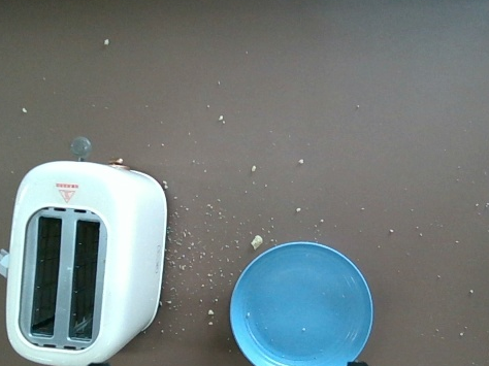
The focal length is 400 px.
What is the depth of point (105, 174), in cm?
41.8
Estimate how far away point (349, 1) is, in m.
0.562
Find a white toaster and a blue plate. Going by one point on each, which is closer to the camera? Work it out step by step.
White toaster: pixel (85, 256), depth ≈ 43.8 cm
Blue plate: pixel (300, 300), depth ≈ 56.9 cm
Depths: 43.8 < 56.9
Closer: white toaster
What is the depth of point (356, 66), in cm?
56.4
